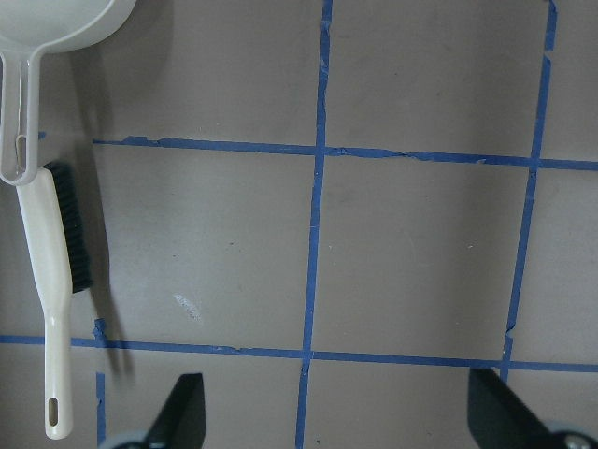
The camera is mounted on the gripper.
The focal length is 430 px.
Does the TCP fall short of the dustpan handle at (20, 114) after 15 centimetres along its heading? yes
gripper to the dustpan handle at (20, 114): go left or go right? left
